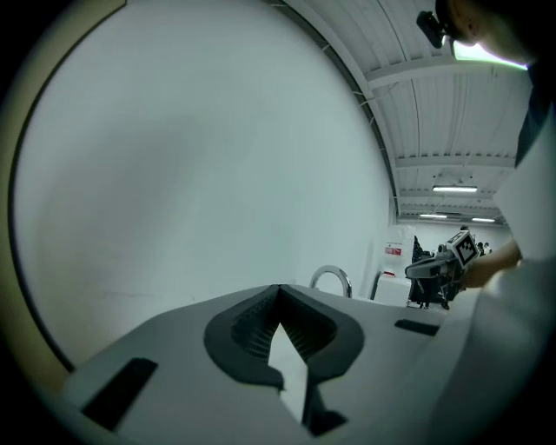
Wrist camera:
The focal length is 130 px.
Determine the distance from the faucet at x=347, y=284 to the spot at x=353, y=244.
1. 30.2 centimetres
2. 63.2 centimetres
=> 2.
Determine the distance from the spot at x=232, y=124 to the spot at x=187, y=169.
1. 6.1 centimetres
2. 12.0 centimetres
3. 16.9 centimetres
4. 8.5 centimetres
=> 3.
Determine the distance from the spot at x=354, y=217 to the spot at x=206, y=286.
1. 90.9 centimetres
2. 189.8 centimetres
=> 1.
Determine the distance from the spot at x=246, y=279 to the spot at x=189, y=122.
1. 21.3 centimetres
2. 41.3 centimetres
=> 2.
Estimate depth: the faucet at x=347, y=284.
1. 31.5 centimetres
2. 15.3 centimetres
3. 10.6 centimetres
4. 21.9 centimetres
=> 1.
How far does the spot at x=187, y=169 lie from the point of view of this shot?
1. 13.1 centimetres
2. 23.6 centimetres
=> 2.
